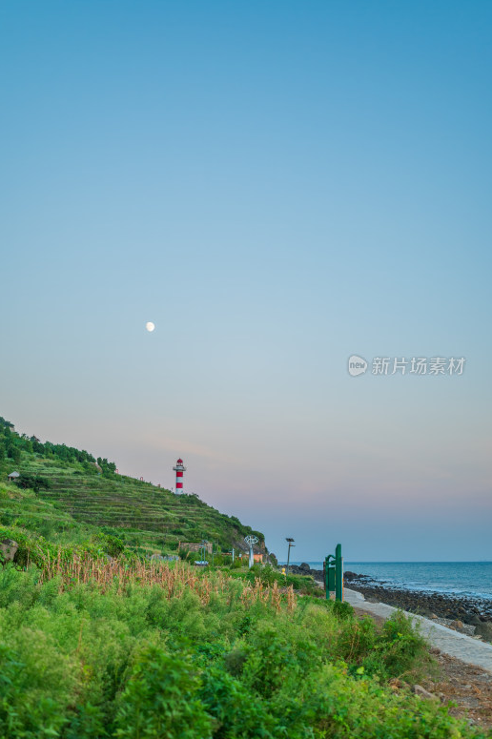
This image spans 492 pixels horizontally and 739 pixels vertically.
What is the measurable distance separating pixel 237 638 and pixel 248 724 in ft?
10.1

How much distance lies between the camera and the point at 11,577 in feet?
32.4

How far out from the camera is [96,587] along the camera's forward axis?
9.66 metres

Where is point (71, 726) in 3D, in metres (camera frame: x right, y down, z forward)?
(-1.17, 2.38, 3.72)

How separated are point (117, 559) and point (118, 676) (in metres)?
11.5

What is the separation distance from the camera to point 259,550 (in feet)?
199

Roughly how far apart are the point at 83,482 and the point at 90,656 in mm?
54723

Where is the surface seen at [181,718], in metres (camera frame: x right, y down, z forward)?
(-0.38, 2.08, 3.32)

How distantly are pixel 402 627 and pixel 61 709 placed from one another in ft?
19.5

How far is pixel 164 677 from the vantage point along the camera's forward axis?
3372 millimetres

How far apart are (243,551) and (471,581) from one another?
33.7 m

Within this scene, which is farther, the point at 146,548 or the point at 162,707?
the point at 146,548

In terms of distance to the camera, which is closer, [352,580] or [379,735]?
[379,735]

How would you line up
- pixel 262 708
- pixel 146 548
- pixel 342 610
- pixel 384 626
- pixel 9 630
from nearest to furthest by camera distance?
pixel 262 708 → pixel 9 630 → pixel 384 626 → pixel 342 610 → pixel 146 548

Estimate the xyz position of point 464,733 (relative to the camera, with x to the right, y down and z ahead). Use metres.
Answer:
(1.85, 3.08, 4.73)

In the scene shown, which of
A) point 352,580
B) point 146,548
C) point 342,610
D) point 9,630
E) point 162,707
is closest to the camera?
point 162,707

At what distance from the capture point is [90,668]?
14.2ft

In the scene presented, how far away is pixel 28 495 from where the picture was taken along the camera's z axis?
4183cm

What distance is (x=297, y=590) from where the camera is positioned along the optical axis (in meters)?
19.4

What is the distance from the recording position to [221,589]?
11.9 meters

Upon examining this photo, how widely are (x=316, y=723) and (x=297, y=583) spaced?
17.8m

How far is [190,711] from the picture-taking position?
324cm

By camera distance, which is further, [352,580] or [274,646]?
[352,580]
